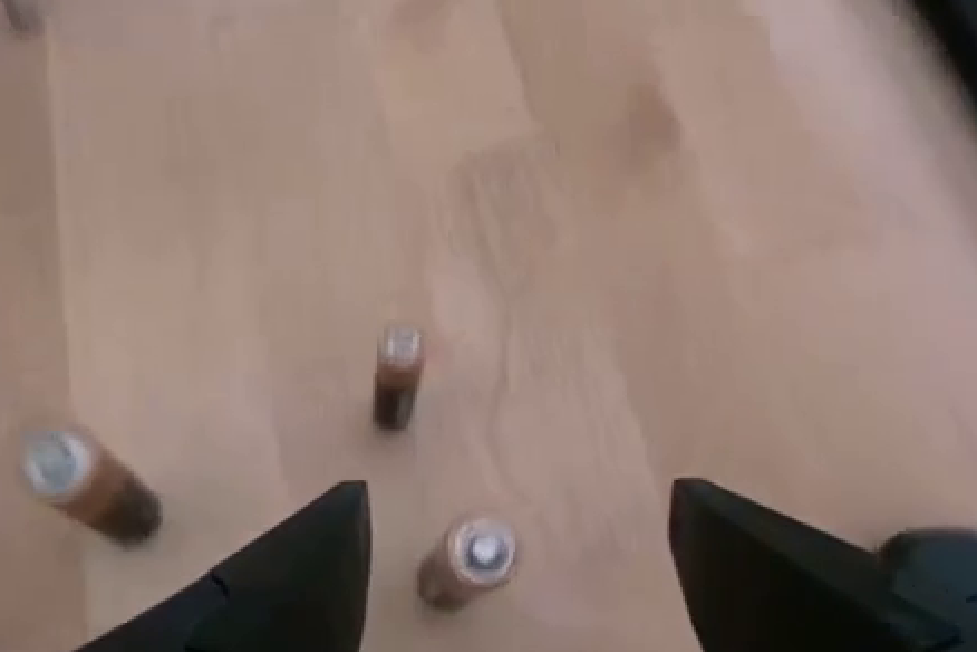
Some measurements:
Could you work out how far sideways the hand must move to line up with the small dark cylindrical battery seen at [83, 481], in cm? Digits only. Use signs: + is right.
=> -7.3
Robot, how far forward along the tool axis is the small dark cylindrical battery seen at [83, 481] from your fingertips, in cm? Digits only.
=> 1.3
